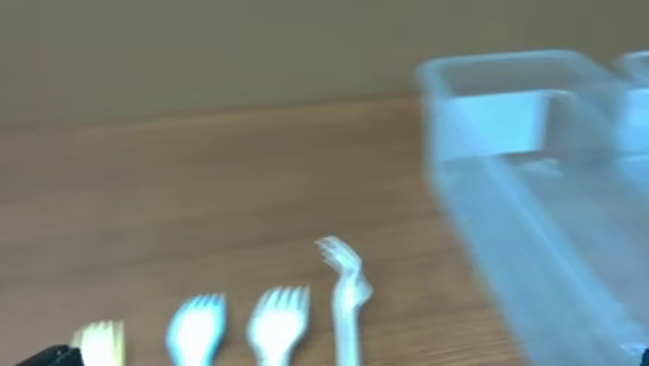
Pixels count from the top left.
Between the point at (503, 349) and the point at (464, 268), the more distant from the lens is the point at (464, 268).
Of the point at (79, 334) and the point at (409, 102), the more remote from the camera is the point at (409, 102).
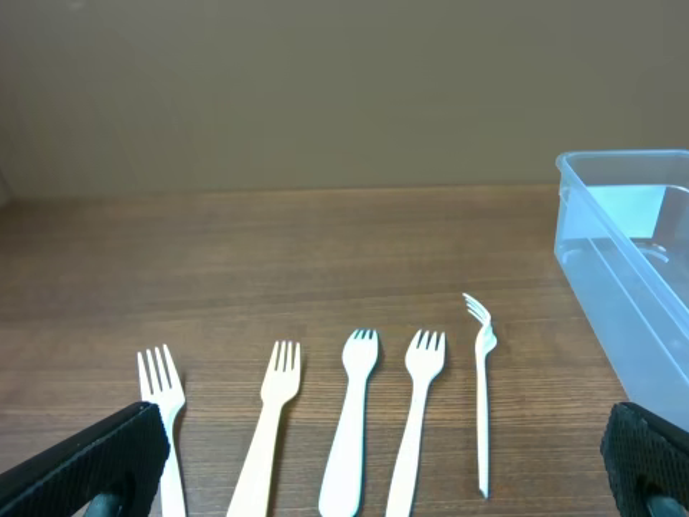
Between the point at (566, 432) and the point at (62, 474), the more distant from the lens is the point at (566, 432).
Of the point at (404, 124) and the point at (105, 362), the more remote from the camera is the point at (404, 124).
